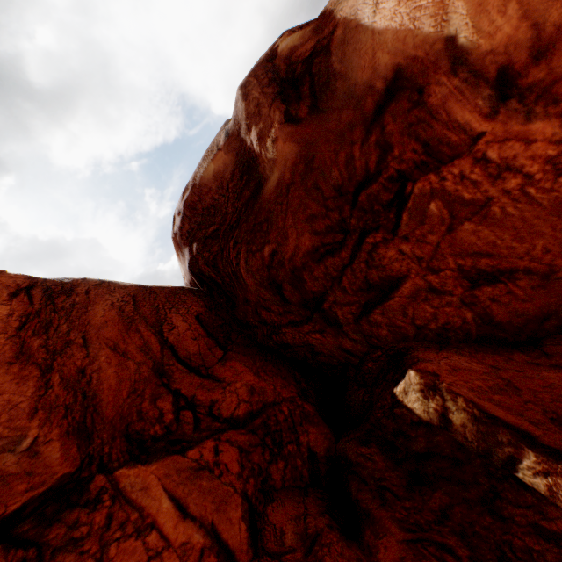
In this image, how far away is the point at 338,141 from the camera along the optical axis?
7305mm

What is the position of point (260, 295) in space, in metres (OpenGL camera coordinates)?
(-0.76, -0.53, -10.32)

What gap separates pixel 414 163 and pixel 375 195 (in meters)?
1.02

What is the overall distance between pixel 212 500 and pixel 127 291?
25.8 ft

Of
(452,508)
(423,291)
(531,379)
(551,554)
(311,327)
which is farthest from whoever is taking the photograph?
(311,327)

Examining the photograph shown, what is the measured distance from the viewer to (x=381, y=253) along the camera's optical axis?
7027 millimetres

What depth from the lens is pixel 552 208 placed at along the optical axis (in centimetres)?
517

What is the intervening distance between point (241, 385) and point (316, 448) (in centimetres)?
282

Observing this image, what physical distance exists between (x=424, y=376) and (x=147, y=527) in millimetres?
5907

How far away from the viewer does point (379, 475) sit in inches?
238

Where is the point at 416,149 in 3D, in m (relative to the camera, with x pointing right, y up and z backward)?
(2.92, 2.83, -6.05)

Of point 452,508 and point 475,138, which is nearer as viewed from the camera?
point 452,508

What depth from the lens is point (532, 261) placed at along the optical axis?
5.79 m

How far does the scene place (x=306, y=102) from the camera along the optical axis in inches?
318

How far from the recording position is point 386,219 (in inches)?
263

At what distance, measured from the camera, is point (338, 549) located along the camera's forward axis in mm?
4848

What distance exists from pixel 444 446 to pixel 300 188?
6966 millimetres

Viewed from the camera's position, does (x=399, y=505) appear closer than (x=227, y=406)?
Yes

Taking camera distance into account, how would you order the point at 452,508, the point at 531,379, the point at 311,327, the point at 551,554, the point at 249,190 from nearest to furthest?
1. the point at 551,554
2. the point at 452,508
3. the point at 531,379
4. the point at 311,327
5. the point at 249,190

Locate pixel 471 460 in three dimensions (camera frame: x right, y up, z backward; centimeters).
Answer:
(327, -309, -484)

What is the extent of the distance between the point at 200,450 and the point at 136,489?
1421mm

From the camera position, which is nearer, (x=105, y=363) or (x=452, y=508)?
(x=452, y=508)

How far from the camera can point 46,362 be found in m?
7.41
